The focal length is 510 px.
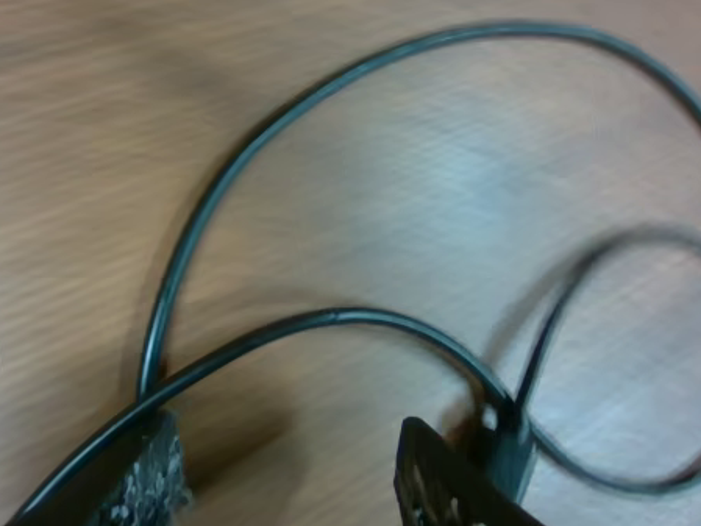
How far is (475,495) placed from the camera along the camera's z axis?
2.61 inches

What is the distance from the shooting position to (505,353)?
0.453 ft

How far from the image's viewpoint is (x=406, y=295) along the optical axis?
12.4 cm

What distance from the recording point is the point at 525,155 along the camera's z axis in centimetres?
14.2

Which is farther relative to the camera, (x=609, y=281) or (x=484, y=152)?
(x=609, y=281)

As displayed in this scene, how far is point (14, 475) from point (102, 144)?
63 mm

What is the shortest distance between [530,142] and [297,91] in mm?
68

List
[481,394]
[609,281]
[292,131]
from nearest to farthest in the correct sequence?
[292,131] < [481,394] < [609,281]

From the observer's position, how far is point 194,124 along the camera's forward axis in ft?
0.329

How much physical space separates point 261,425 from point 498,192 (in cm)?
8.4

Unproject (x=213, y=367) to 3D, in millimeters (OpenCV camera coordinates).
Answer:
(-28, 21, 100)

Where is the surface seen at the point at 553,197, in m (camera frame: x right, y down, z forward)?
(0.056, -0.018, 0.147)

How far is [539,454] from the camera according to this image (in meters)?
0.144

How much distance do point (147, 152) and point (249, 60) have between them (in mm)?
30

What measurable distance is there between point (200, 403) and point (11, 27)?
80 millimetres

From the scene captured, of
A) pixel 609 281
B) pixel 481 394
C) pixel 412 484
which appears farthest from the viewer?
pixel 609 281

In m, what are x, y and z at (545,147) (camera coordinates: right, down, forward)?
(0.053, -0.032, 0.146)

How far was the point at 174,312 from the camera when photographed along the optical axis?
9.8 centimetres

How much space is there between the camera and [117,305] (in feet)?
0.306

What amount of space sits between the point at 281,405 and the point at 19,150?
7.2 cm

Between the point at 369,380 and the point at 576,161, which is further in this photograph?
the point at 576,161

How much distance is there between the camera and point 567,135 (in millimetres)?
149

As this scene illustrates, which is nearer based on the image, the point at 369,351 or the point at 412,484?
the point at 412,484
